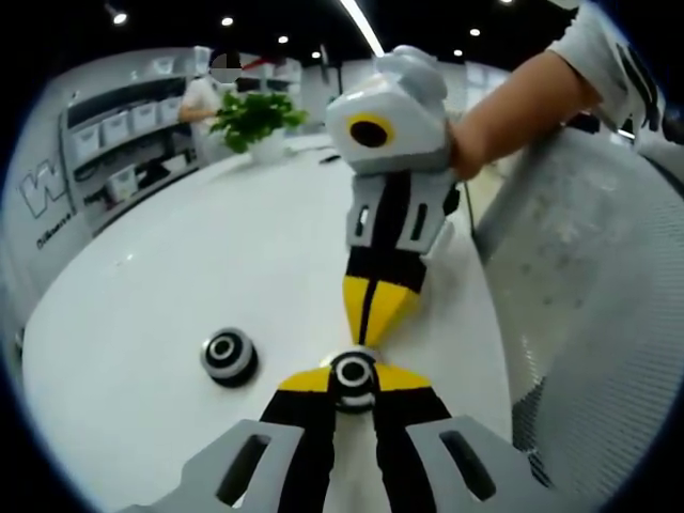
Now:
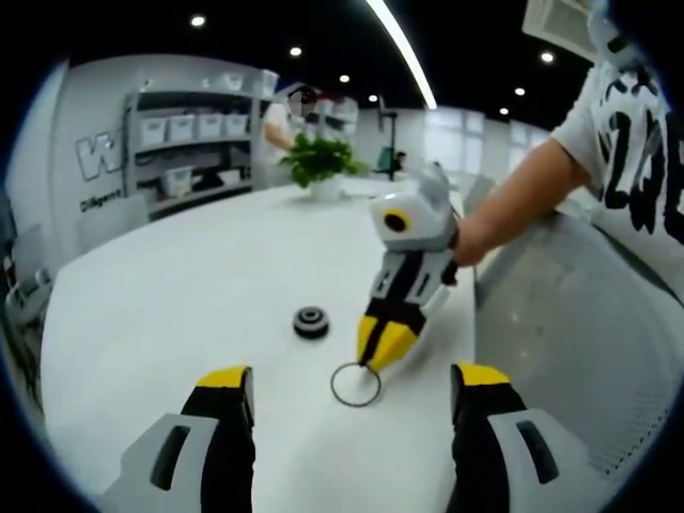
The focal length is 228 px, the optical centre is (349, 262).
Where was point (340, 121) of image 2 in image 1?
[283, 82]
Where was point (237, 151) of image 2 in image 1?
[179, 135]
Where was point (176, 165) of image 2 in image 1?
[119, 167]
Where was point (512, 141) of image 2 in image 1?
[469, 82]
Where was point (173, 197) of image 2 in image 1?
[121, 201]
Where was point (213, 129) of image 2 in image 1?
[148, 120]
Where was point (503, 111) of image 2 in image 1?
[457, 53]
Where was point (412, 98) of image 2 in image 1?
[358, 50]
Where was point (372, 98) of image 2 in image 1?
[315, 55]
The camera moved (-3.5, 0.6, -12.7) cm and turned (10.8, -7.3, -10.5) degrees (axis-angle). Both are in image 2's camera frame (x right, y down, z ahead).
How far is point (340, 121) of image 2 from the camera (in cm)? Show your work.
Match in image 1: (283, 82)
Lens distortion: too large to triangulate
Depth by eye ≈ 392.9 cm
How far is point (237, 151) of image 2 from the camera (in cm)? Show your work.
Match in image 1: (179, 135)
Lens distortion: too large to triangulate
Depth by eye ≈ 253.3 cm
